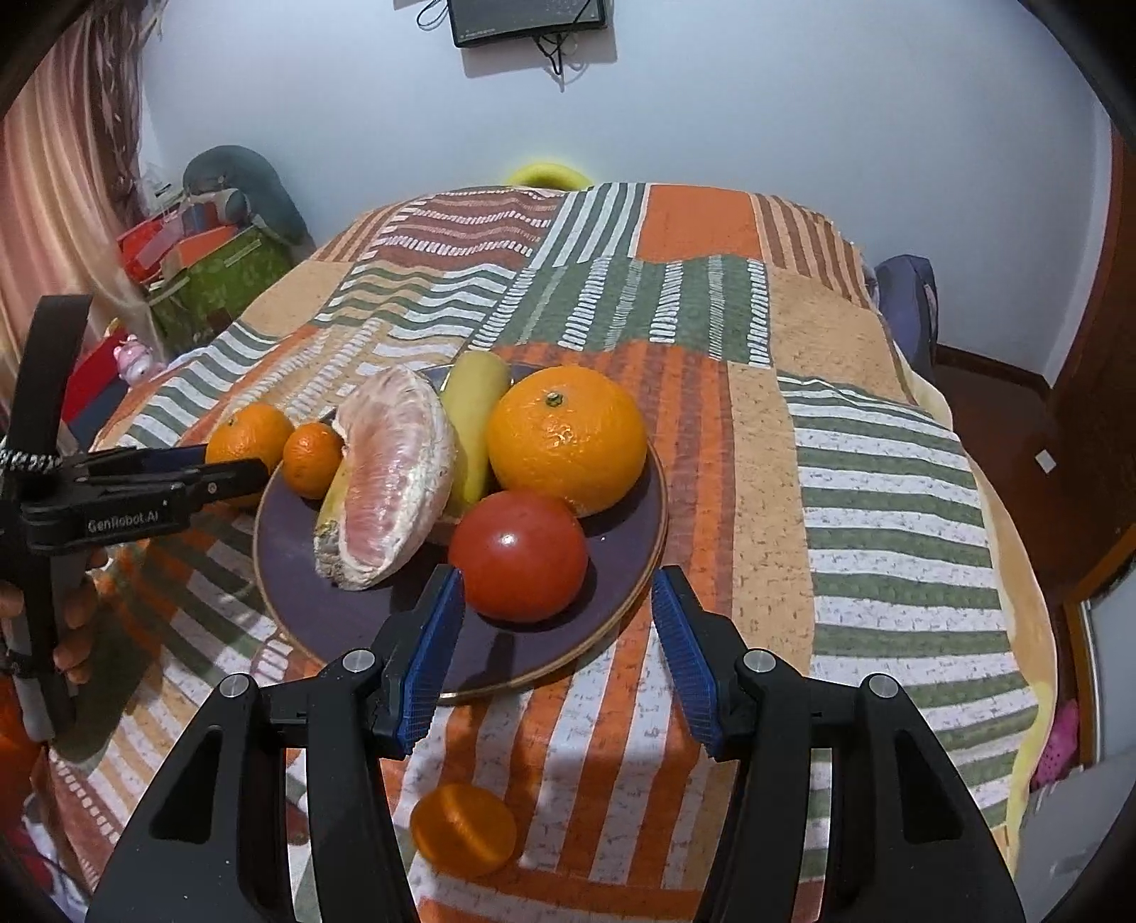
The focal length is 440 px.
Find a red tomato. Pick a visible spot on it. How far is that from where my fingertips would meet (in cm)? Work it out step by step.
Where the fingertips would meet: pixel (559, 591), depth ≈ 12.9 cm
Red tomato: pixel (519, 554), depth ≈ 13.6 cm
Ahead = object depth - fingertip depth = 13.6 - 12.9 = 0.7 cm
Right of the fingertips ≈ -1.3 cm
Down from the fingertips ≈ -1.0 cm
Straight-line distance = sqrt(ahead^2 + right^2 + down^2) = sqrt(0.7^2 + (-1.3)^2 + (-1.0)^2) = 1.8 cm
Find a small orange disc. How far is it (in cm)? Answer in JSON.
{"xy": [463, 828], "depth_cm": 9.6}
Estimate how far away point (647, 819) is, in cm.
10.9
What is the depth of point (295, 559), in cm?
16.9
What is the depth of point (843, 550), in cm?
15.8
